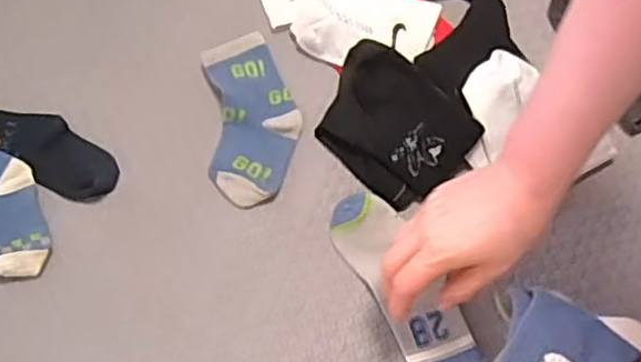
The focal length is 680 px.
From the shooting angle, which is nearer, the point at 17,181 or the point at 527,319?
the point at 527,319

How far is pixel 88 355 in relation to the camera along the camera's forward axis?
558mm

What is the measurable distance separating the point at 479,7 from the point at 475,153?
15.8 cm

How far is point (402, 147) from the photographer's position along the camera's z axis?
61.3cm

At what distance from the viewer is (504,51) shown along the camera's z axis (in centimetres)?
64.1

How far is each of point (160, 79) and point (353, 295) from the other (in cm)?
27.8

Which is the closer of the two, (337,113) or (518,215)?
(518,215)

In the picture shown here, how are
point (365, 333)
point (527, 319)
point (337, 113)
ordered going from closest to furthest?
point (527, 319), point (365, 333), point (337, 113)

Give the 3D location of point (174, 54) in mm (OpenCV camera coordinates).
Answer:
(-141, -121, 664)

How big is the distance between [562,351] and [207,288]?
29.8cm

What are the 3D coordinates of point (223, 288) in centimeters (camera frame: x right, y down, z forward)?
(-8.5, 9.3, 58.6)

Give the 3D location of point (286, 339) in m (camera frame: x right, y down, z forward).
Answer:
(-0.029, 0.135, 0.572)

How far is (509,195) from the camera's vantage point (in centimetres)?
44.6

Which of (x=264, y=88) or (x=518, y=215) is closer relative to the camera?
(x=518, y=215)

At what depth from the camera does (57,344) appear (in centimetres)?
55.9

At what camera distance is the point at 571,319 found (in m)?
0.434

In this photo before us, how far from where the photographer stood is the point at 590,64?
1.304 ft

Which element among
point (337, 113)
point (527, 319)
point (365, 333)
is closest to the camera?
point (527, 319)

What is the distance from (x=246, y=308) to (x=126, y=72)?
257 mm

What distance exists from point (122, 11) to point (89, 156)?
0.165 metres

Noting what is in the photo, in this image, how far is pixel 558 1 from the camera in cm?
69.0

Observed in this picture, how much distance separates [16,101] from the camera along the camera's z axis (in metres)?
0.628

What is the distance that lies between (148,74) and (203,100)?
61 millimetres
